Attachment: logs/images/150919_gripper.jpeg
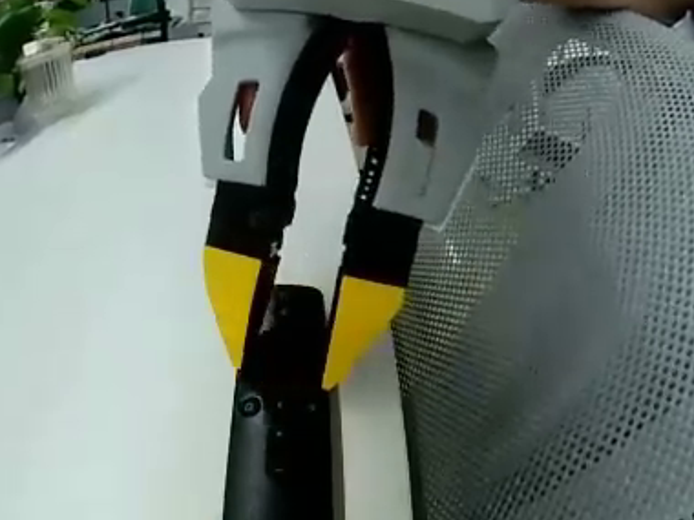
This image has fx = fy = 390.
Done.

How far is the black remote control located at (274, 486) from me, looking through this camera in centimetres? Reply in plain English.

The depth is 10.9 cm.

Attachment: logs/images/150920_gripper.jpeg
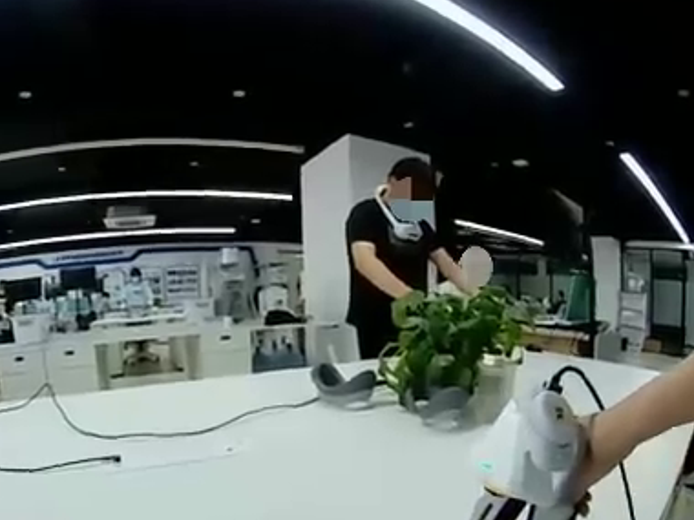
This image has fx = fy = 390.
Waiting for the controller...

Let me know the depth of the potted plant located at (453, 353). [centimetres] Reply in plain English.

Roughly 80.9 cm.

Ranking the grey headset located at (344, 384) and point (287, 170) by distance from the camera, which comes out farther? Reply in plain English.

Point (287, 170), by depth.

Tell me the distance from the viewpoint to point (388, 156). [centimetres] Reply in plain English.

It's about 361.6 cm away.

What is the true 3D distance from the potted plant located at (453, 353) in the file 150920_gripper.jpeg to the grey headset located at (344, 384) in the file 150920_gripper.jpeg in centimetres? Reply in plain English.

It comes to 26.0 cm.

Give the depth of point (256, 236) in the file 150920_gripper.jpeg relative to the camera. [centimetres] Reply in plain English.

Close to 520.2 cm.

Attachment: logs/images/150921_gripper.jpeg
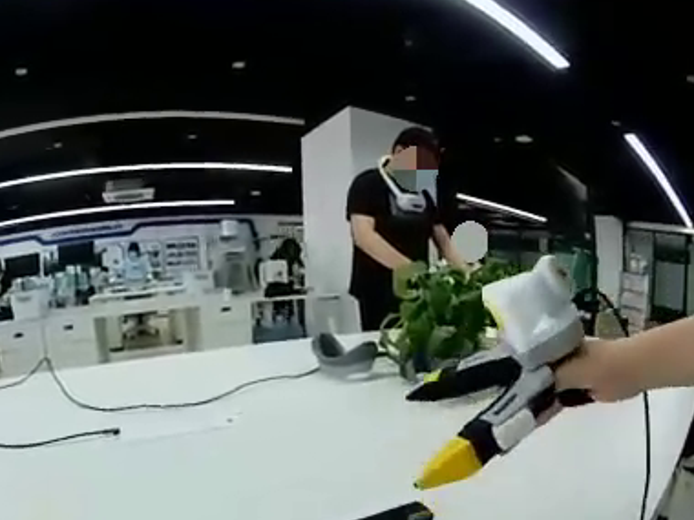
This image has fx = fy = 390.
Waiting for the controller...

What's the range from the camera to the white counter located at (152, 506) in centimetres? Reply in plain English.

The depth is 32.9 cm.

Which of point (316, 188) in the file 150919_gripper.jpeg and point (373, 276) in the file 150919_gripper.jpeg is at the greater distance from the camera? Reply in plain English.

That's point (316, 188) in the file 150919_gripper.jpeg.

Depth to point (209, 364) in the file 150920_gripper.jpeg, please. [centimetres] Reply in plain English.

Looks like 260.6 cm.

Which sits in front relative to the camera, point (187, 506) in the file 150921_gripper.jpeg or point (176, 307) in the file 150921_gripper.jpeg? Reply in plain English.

Going with point (187, 506) in the file 150921_gripper.jpeg.

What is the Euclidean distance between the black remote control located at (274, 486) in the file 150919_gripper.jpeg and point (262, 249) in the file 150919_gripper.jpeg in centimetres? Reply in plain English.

Close to 7.8 cm.

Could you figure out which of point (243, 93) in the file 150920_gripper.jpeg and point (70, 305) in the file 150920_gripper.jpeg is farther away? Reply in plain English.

Point (70, 305) in the file 150920_gripper.jpeg is the farther one.

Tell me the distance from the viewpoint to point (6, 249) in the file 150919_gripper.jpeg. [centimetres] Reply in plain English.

Estimated at 20.9 cm.

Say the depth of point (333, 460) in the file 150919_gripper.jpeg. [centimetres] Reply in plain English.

I'd estimate 13.6 cm.

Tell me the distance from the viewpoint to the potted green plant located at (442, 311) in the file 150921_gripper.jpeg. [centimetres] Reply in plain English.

82.2 cm from the camera.

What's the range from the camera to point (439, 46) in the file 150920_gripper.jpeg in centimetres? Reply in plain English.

Maybe 231.0 cm.

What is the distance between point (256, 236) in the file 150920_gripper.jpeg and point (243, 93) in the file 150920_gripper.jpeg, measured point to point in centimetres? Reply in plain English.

That's roughly 262.1 cm.

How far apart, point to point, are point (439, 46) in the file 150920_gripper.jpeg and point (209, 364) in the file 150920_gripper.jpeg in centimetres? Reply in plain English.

I get 280.1 cm.

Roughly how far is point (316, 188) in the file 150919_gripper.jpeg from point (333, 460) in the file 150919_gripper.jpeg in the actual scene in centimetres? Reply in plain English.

The distance is about 20.7 cm.

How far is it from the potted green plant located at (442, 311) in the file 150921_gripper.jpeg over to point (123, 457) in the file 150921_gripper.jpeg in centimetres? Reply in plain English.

Looks like 68.0 cm.

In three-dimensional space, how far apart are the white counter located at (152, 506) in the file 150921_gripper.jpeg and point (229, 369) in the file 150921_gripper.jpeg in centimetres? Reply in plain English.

Around 58.5 cm.

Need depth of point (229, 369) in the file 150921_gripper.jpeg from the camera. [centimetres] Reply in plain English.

It's roughly 90.9 cm from the lens.

